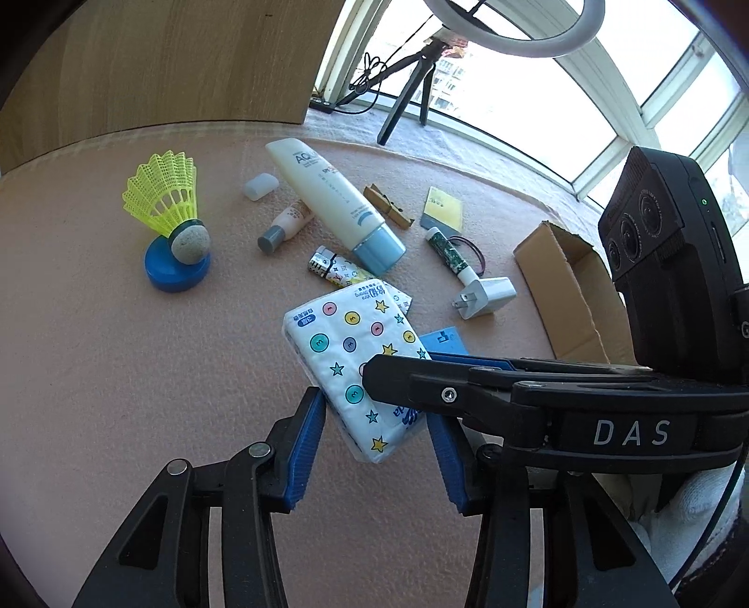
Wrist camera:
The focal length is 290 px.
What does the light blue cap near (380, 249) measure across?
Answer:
The physical width of the light blue cap near (380, 249) comes out to 3.5 centimeters.
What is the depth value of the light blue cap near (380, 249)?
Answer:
Measured from the camera, the light blue cap near (380, 249) is 21.0 centimeters away.
